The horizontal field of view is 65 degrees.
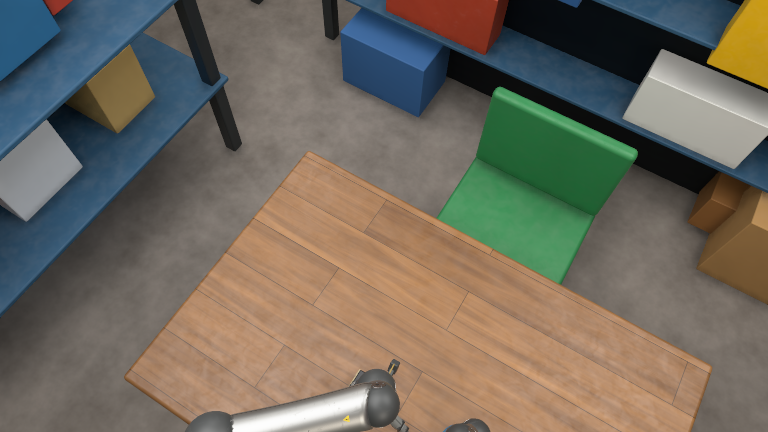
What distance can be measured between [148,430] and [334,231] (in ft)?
3.705

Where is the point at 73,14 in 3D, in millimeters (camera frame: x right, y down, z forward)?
(-1008, -654, 1944)

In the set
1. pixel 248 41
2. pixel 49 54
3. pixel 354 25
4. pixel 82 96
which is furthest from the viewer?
pixel 248 41

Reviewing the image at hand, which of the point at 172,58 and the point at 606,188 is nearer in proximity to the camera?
the point at 606,188

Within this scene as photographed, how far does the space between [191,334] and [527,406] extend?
3.154 feet

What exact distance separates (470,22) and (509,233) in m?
0.914

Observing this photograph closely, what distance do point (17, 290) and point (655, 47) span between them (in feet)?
8.151

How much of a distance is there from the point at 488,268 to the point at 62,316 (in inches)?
70.20

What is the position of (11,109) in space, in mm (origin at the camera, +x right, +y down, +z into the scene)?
(-1093, -313, 1758)

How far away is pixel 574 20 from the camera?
2.435 meters

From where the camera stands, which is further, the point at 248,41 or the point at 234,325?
the point at 248,41

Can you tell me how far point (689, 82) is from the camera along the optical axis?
218.1 centimetres

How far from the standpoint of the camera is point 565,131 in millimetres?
1927

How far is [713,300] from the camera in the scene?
8.402 feet

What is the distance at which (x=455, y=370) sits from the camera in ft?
5.501

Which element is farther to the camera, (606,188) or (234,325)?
(606,188)

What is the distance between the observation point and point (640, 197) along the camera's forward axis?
2.797 metres

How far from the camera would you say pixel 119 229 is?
266.4 centimetres

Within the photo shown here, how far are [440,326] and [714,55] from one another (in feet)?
4.154

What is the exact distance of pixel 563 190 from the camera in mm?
2168

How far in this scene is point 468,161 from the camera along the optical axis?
287.3 centimetres

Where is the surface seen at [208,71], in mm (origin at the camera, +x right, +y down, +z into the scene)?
(-697, -574, 2380)

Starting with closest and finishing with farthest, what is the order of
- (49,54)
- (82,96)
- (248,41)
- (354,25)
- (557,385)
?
(557,385)
(49,54)
(82,96)
(354,25)
(248,41)
